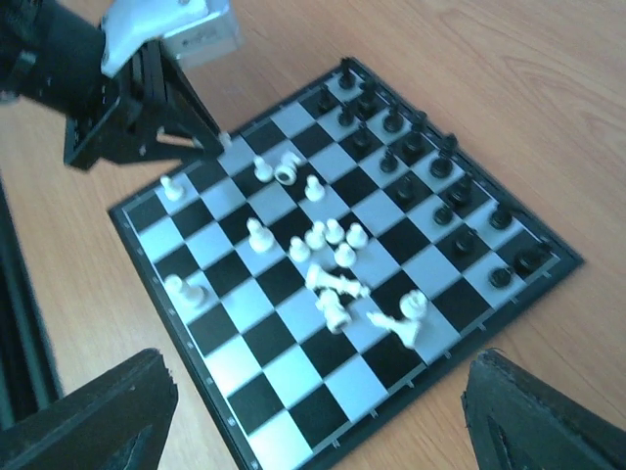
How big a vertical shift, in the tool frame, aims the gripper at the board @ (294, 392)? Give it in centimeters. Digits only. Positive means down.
+14.2
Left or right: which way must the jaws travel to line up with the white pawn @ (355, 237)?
right
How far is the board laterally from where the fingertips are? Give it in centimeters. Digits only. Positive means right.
-1.6
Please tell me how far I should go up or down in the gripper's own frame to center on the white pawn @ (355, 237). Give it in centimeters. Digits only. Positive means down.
+5.8
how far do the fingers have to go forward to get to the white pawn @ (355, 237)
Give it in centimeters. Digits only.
19.3
